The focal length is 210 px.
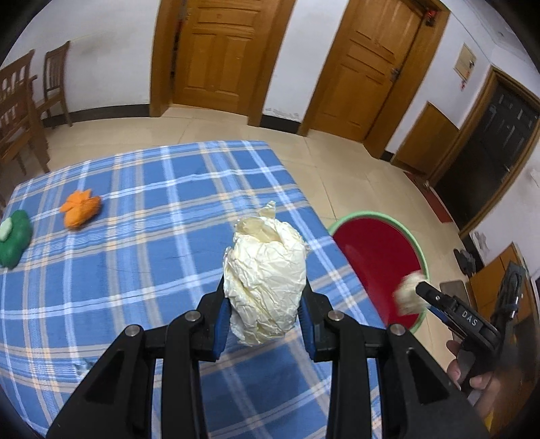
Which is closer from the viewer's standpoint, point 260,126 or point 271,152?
point 271,152

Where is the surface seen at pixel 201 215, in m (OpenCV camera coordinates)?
(-0.081, -0.009, 0.245)

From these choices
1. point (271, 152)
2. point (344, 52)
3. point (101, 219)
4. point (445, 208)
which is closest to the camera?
point (101, 219)

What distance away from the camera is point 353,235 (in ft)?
1.311

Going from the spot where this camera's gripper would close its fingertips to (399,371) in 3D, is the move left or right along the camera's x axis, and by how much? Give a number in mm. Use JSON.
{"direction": "right", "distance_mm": 41}

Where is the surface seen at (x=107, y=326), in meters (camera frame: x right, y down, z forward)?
(-0.152, 0.098, 0.135)

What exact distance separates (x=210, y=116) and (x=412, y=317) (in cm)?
190.1

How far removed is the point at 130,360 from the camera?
0.150ft

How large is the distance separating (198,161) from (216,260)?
0.177 meters

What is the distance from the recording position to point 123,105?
1.286 m

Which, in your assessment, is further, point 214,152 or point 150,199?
point 214,152

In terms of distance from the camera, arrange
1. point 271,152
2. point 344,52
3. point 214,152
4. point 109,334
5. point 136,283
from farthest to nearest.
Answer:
1. point 344,52
2. point 271,152
3. point 214,152
4. point 136,283
5. point 109,334

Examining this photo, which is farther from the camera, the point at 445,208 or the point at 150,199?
the point at 445,208

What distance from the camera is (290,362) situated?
16.3 centimetres

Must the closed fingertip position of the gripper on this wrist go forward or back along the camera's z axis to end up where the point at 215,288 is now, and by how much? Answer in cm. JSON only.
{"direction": "forward", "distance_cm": 6.3}

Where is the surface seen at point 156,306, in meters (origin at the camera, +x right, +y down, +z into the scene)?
(-0.106, 0.079, 0.165)

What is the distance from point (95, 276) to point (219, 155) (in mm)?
263

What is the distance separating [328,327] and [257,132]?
1702mm

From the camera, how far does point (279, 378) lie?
0.150 metres

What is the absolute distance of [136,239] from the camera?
201mm

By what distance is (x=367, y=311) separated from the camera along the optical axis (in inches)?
8.35

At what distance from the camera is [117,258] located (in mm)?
181

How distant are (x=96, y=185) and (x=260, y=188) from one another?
25.6 cm

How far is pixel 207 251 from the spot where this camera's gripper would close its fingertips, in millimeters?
109

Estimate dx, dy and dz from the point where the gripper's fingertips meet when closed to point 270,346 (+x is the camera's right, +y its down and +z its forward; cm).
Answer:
(0.3, 8.0, 3.9)

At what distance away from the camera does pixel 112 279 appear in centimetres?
16.5

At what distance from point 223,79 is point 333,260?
6.187 feet
